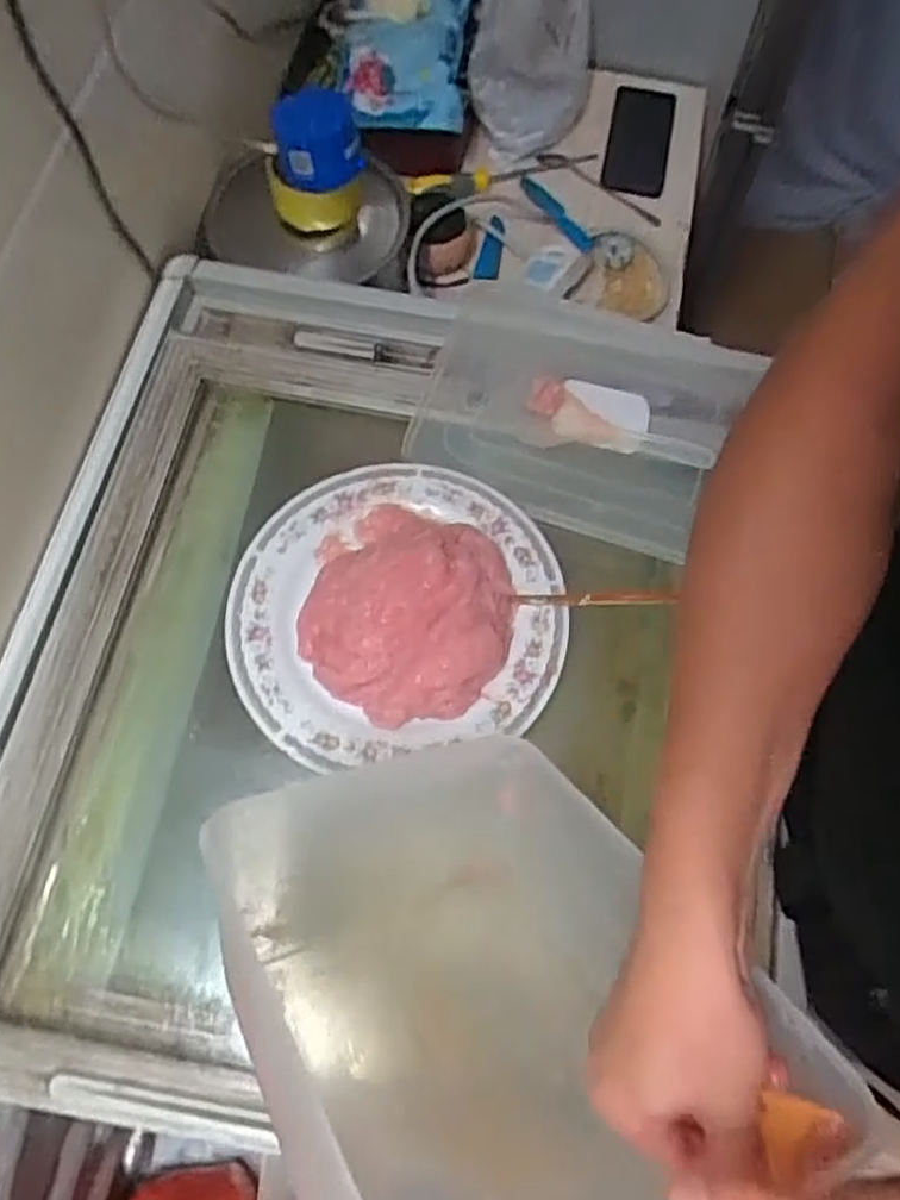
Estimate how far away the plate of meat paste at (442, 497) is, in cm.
60.0
